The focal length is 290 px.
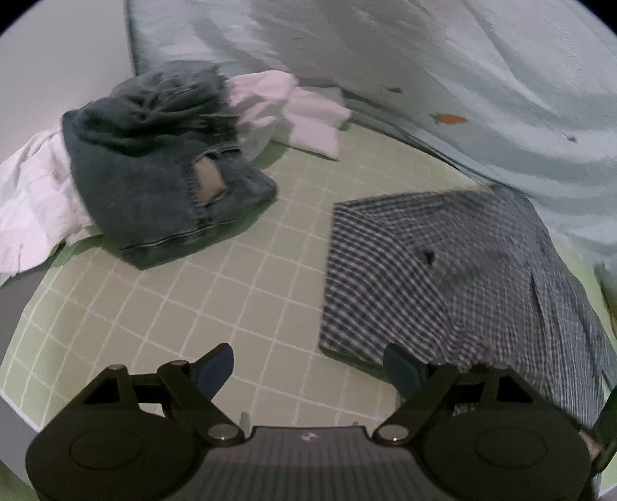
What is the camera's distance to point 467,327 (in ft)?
1.011

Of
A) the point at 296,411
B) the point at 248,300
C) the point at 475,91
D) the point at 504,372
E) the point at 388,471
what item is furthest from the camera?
the point at 475,91

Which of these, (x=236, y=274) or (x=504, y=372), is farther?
(x=236, y=274)

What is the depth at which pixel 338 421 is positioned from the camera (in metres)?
0.233

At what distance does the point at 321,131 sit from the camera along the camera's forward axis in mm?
452

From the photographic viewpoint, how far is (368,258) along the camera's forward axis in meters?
0.315

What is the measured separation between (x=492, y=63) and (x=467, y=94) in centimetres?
8.7

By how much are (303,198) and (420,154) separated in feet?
1.019

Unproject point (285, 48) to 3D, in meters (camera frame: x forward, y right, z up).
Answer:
(0.433, -0.042, 0.443)

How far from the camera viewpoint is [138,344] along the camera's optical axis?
0.750 feet

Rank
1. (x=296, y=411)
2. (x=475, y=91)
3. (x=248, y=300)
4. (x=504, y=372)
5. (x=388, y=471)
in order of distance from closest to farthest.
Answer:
1. (x=388, y=471)
2. (x=504, y=372)
3. (x=296, y=411)
4. (x=248, y=300)
5. (x=475, y=91)

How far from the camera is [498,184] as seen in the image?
0.515 metres

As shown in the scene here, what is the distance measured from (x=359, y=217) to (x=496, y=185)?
41.7 centimetres

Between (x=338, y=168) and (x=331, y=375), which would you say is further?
(x=338, y=168)

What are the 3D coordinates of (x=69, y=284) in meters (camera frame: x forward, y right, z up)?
(0.235, -0.258, -0.011)

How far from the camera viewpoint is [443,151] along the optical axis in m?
0.517

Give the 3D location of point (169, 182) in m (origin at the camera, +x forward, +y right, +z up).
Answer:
(0.256, -0.138, 0.093)

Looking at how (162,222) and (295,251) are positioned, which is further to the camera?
(295,251)

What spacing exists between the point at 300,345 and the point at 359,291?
0.268ft

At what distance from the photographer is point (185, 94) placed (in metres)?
0.253

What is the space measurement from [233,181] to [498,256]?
39.9cm

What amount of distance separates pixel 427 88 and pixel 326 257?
0.390 m

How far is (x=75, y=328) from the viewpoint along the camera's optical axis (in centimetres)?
21.5
